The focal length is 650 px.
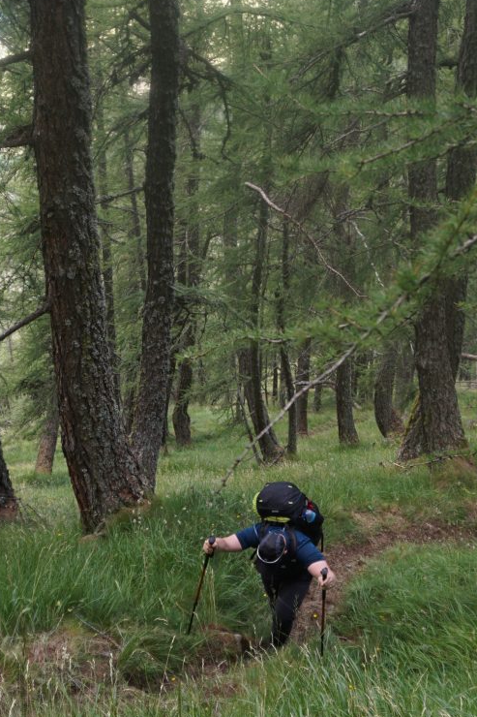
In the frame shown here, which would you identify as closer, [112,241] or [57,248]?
[57,248]

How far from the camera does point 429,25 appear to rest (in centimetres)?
886

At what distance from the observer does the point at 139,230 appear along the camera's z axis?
1436 centimetres

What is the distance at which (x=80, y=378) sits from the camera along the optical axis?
5.92 meters

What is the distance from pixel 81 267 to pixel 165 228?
2.15 m

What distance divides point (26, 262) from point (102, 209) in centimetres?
390

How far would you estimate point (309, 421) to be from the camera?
92.8 ft

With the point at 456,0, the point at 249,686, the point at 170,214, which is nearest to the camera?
the point at 249,686

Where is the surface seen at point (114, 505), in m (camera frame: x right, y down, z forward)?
(-1.21, 1.39, 6.36)

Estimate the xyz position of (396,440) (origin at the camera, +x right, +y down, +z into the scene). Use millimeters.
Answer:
(3485, 1748, 14892)

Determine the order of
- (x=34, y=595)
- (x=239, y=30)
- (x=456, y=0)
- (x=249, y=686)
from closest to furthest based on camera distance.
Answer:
(x=249, y=686), (x=34, y=595), (x=239, y=30), (x=456, y=0)

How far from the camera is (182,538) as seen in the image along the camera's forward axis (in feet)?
20.6

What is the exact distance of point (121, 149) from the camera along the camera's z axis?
14.9 m

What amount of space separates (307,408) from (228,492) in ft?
59.5

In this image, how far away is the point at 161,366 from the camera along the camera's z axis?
8000 mm

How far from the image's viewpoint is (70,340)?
5841 millimetres

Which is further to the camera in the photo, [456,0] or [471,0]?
[456,0]

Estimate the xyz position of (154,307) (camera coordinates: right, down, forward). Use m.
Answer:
(-1.05, -0.65, 7.88)

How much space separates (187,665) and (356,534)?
138 inches

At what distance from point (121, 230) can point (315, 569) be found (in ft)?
48.8

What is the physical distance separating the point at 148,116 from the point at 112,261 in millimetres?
7368

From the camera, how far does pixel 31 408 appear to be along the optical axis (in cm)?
1689
